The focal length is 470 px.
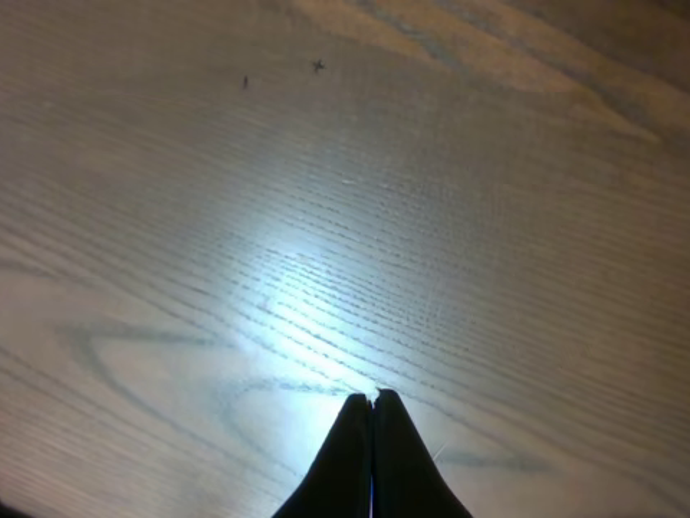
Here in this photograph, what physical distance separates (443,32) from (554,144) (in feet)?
0.240

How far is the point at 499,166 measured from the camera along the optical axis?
22.1cm

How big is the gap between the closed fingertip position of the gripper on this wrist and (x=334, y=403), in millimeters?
188

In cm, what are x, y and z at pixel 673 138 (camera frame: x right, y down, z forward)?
(14.9, -5.5, 20.1)

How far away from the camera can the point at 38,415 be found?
0.328 meters

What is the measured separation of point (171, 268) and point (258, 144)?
3.54 inches

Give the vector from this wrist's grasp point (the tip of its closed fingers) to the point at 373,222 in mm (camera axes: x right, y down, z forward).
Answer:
(9, -53, 147)

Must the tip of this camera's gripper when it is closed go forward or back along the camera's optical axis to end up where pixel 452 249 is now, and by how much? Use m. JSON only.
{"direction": "forward", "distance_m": 0.142}

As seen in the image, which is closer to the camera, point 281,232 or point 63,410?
point 281,232

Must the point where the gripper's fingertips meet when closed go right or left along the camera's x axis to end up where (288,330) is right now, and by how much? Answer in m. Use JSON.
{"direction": "left", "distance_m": 0.037}

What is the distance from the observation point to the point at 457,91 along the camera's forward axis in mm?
216

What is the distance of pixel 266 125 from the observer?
9.47 inches

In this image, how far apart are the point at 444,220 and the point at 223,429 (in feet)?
0.623

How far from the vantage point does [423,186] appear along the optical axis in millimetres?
231

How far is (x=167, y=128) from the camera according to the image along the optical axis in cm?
25.3

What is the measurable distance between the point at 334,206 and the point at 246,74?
0.079m

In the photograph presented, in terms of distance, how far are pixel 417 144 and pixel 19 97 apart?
222mm

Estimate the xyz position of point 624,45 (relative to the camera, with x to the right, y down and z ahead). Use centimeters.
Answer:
(12.3, -9.4, 19.6)

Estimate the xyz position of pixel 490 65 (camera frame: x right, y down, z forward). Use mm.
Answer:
(67, -89, 210)

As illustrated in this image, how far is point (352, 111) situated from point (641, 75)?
13.2 centimetres

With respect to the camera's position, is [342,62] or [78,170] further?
[78,170]

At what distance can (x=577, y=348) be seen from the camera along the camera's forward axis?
0.236 metres

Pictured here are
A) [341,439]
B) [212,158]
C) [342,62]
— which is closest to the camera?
[341,439]

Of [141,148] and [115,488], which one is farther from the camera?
[115,488]

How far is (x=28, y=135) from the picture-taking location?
272mm

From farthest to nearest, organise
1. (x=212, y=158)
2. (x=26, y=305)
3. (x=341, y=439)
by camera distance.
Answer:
(x=26, y=305) > (x=212, y=158) > (x=341, y=439)

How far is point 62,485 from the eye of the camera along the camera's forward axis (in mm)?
342
